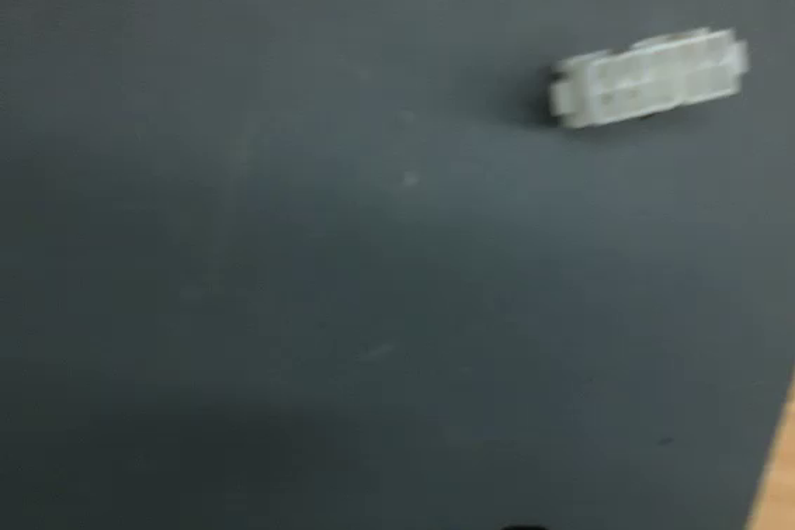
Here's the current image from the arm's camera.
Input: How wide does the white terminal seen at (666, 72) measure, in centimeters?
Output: 1.1 cm.
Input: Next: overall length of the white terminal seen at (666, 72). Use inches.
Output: 1.2 in.
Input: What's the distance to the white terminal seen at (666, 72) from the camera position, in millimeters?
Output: 133 mm.
